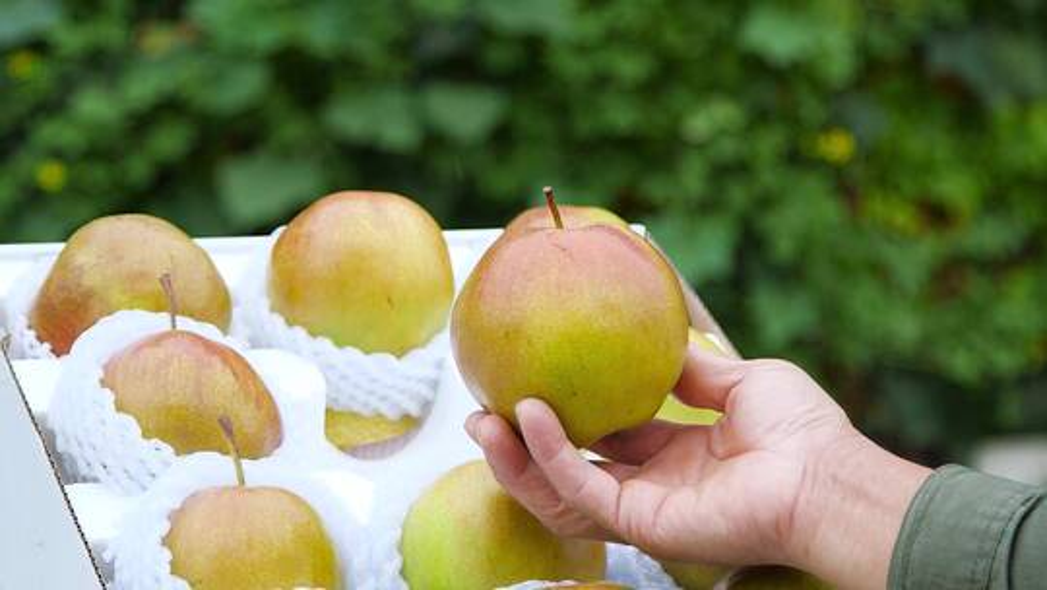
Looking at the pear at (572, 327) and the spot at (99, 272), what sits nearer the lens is the pear at (572, 327).
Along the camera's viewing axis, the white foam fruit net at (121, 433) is one thousand thirteen millimetres out.
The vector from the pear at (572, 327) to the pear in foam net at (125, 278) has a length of two hundred fifty-four millimetres.
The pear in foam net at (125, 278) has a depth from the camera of one thousand one hundred eight millimetres.
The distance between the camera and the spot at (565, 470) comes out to nine hundred fifty-six millimetres.
